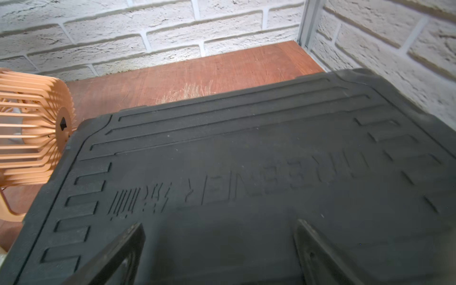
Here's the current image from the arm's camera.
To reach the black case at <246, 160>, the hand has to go right.
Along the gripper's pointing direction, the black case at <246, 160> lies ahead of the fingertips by 5.0 cm.
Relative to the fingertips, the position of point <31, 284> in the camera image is lower.
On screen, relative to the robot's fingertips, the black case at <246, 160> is higher.
